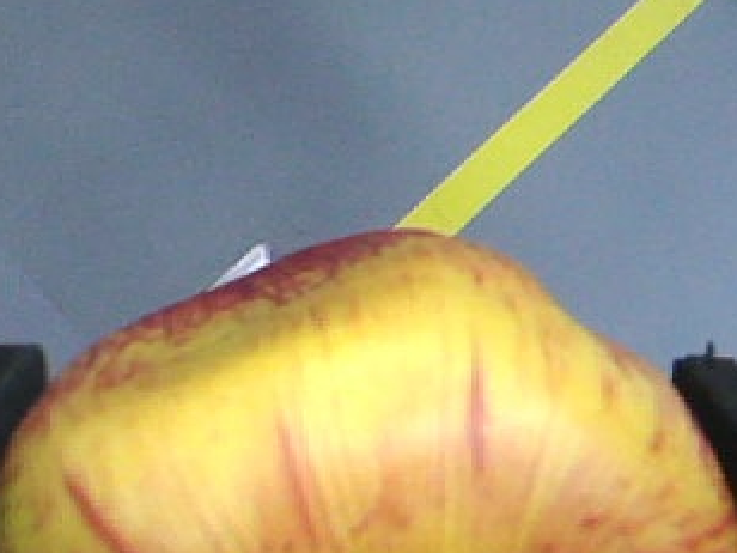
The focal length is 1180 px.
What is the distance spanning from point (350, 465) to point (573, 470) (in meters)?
0.018

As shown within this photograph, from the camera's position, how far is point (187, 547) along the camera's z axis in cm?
9.5

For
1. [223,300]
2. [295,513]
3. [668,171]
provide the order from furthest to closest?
[668,171], [223,300], [295,513]

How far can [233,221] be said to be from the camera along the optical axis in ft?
4.106

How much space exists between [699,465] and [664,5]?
1.254m

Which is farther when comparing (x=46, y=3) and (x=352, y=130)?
(x=46, y=3)

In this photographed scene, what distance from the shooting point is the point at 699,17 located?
127.0 centimetres

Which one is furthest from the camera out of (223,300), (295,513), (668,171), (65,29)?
(65,29)

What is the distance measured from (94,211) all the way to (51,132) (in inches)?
4.93

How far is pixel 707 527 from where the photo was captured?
0.337 ft

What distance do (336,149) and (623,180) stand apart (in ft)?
0.996

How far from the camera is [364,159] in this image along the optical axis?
1259mm

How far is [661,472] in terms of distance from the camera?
0.103m

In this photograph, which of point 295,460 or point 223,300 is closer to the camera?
point 295,460

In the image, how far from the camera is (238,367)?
3.98 inches

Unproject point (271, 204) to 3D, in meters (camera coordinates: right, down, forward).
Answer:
(-0.102, -0.076, 1.253)

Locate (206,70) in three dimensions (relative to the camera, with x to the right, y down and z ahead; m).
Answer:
(-0.185, -0.236, 1.342)

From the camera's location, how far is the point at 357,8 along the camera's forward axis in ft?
4.421

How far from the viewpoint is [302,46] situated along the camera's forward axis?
133.6cm

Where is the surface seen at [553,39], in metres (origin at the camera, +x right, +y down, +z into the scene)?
(0.205, -0.261, 1.287)

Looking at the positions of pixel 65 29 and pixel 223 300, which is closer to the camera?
pixel 223 300
